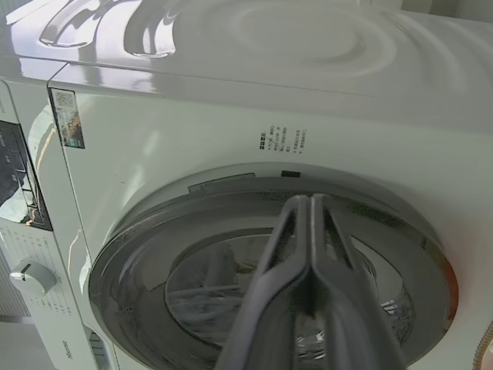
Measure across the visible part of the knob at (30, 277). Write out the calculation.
Physical size ≈ 5.5 cm
Edges: (17, 266), (48, 291)
Size in the image = √((48 − 17)² + (291 − 266)²) = 40 px
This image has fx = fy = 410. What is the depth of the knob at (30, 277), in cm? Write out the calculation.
Distance from the camera = focal length × physical size ÷ size in the image = 410 × 5.5 ÷ 40 = 56.4 cm
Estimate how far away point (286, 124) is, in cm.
41.1
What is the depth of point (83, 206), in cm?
48.0
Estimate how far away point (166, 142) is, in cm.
42.3
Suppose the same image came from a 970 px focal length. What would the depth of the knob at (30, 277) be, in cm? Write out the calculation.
Distance from the camera = focal length × physical size ÷ size in the image = 970 × 5.5 ÷ 40 = 133.4 cm
